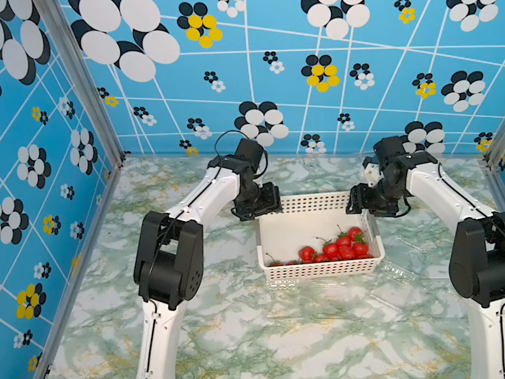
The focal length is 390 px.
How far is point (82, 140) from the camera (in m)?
1.075
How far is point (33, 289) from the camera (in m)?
0.872
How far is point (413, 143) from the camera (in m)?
1.240
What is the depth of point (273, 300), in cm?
93.3
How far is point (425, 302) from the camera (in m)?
0.929
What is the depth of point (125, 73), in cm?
104.1
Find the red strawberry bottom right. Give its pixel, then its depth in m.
(360, 250), 0.985 m
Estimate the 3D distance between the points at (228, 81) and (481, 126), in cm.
75.7
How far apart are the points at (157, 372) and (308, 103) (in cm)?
78.3
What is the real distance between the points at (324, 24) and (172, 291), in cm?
70.8
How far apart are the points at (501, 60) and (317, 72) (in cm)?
47.4
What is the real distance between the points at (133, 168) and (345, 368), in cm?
82.8
